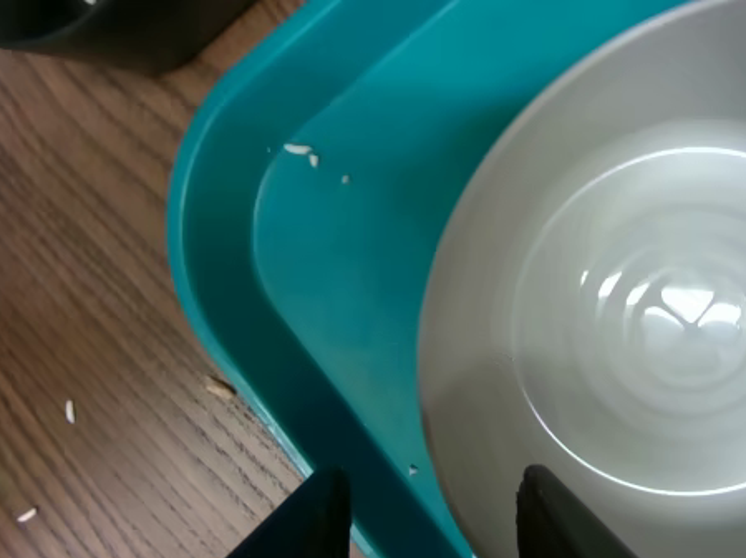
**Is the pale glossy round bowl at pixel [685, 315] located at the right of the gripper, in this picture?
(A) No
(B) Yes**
B

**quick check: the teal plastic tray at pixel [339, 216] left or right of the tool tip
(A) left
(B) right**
A

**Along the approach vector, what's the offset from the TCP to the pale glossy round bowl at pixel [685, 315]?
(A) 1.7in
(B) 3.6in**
A

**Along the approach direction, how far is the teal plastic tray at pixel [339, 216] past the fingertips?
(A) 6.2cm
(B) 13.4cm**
A

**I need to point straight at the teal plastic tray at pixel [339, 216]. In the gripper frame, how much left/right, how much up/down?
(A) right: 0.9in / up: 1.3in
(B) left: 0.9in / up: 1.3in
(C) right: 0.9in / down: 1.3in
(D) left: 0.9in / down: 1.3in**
B

